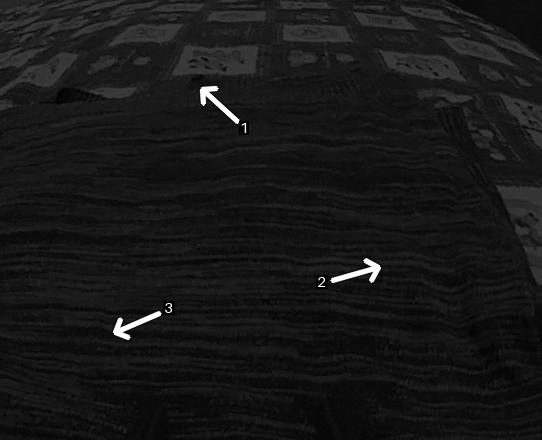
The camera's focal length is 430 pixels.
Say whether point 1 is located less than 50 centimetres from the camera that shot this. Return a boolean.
true
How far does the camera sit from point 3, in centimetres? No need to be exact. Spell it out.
fourteen centimetres
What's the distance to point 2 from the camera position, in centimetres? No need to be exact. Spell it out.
sixteen centimetres
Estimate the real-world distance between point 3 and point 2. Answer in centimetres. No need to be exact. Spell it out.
ten centimetres
